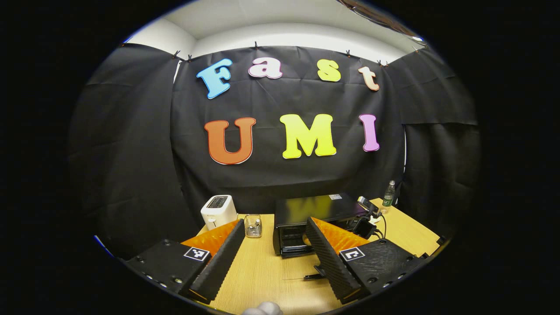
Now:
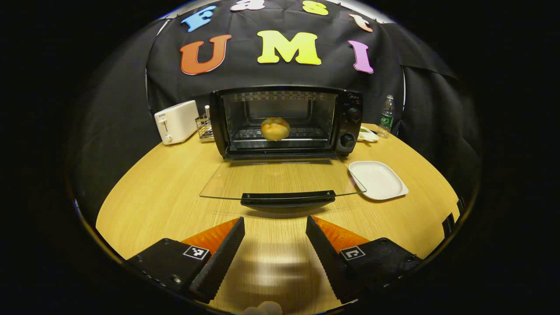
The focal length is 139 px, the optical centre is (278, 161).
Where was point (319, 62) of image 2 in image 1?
[334, 151]
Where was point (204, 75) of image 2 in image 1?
[234, 166]
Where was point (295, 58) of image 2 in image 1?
[314, 151]
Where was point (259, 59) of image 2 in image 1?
[284, 155]
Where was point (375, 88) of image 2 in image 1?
[379, 163]
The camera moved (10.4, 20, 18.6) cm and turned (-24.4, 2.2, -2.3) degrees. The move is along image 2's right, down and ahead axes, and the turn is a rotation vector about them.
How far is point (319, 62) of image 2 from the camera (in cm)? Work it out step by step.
In image 1: (334, 151)
Lens distortion: too large to triangulate
Estimated depth ≈ 50.6 cm
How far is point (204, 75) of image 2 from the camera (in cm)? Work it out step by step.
In image 1: (234, 166)
Lens distortion: too large to triangulate
Estimated depth ≈ 49.0 cm
